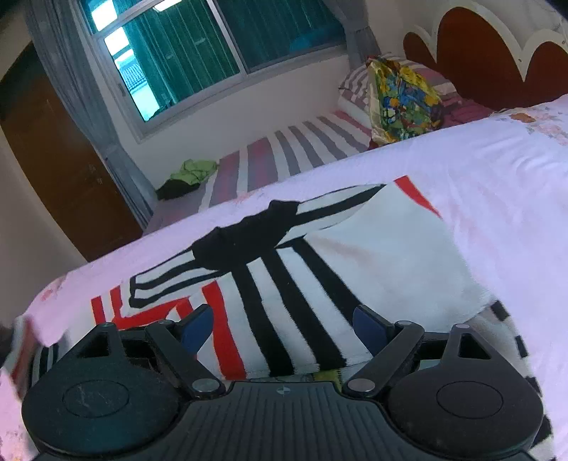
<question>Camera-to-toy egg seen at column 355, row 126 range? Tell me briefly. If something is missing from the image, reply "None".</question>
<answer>None</answer>
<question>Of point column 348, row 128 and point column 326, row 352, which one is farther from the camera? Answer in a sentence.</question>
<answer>Out of point column 326, row 352 and point column 348, row 128, the one further from the camera is point column 348, row 128.</answer>
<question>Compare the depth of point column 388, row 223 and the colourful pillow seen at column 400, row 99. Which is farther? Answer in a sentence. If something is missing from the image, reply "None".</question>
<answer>Comparing how far point column 388, row 223 and the colourful pillow seen at column 400, row 99 are from the camera, the farther is the colourful pillow seen at column 400, row 99.</answer>
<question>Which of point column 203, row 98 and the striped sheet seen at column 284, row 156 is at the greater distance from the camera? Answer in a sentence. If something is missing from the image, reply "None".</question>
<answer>Of point column 203, row 98 and the striped sheet seen at column 284, row 156, the more distant from the viewpoint is point column 203, row 98.</answer>
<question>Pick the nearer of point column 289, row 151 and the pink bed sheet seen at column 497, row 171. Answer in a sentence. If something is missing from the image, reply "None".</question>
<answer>Between point column 289, row 151 and the pink bed sheet seen at column 497, row 171, the one more in the foreground is the pink bed sheet seen at column 497, row 171.</answer>
